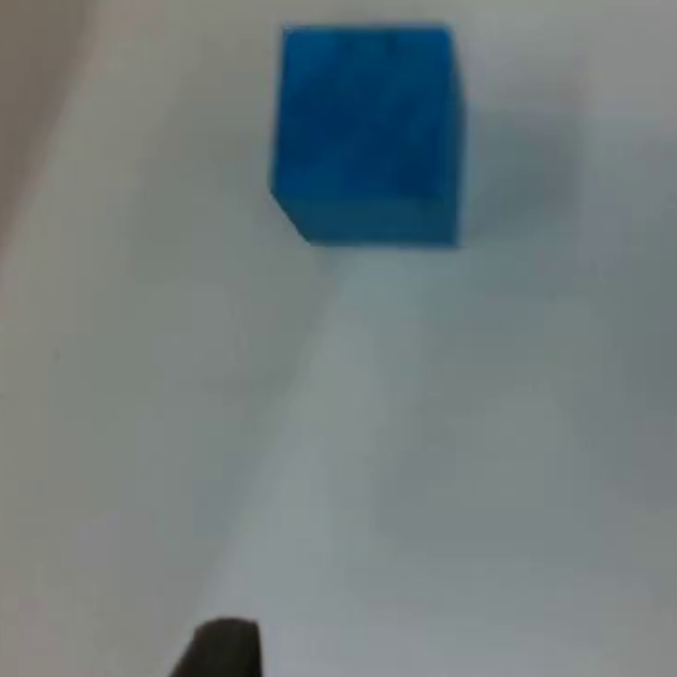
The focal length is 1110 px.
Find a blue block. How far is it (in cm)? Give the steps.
Pixel: (369, 132)
Opposite edges: (367, 26), (367, 243)
Size in pixels = 243 - 26 = 217 px
Actual size ≈ 6.1 cm
Depth = focal length × actual size / size in pixels = 1110 × 6.1 / 217 = 31.2 cm
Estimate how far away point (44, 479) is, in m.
0.343
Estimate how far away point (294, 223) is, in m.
0.318
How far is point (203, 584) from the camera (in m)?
0.326
